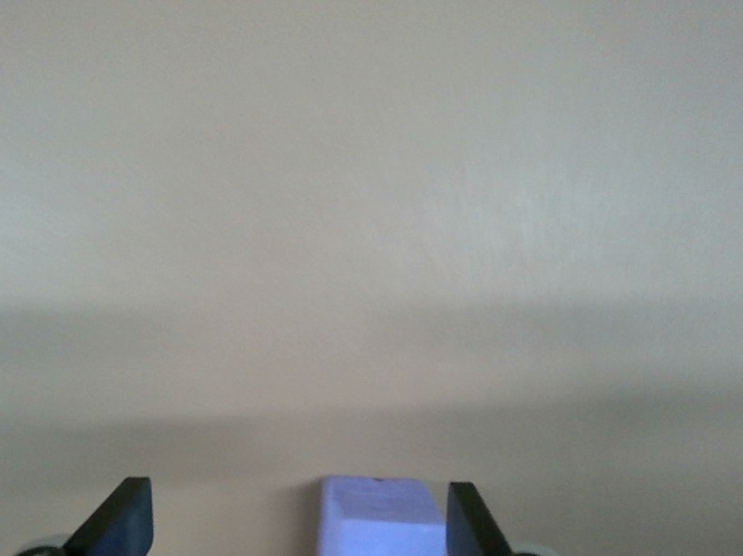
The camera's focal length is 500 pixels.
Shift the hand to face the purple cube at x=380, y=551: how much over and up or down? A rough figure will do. right: 34 mm; down: 62 mm
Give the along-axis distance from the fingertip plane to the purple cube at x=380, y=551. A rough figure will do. ~80 mm
